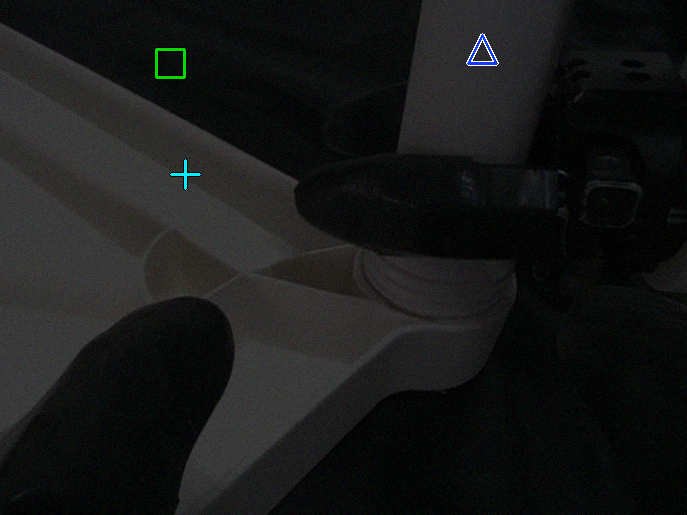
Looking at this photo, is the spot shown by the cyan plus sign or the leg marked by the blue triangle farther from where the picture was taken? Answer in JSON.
{"estimate": "spot shown by the cyan plus sign"}
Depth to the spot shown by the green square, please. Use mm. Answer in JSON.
{"estimate_mm": 380}
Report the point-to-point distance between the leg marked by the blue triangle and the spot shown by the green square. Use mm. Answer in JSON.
{"estimate_mm": 294}
